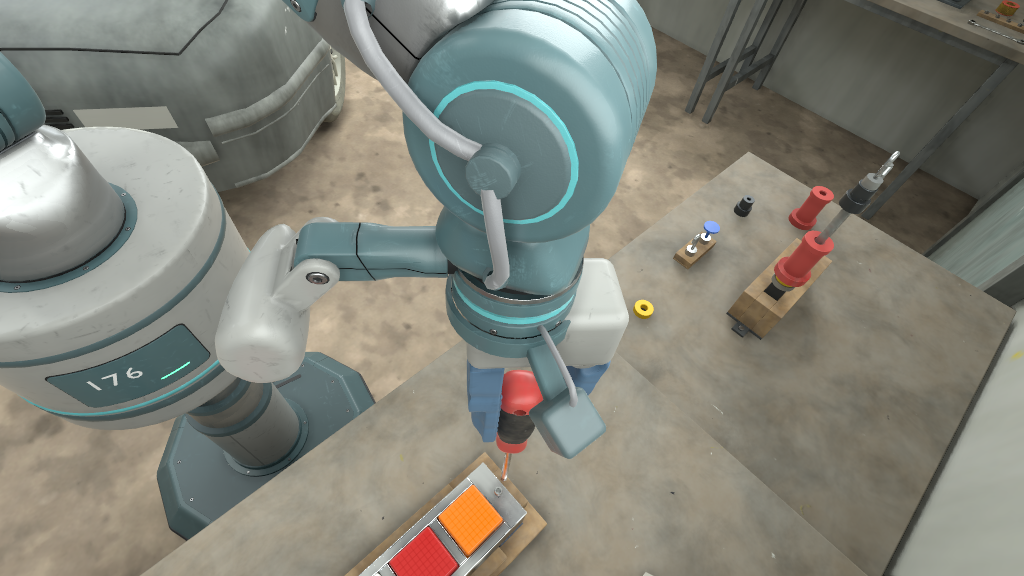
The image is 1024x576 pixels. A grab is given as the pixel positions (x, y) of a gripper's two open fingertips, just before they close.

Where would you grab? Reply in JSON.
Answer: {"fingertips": [[628, 302], [657, 317]]}

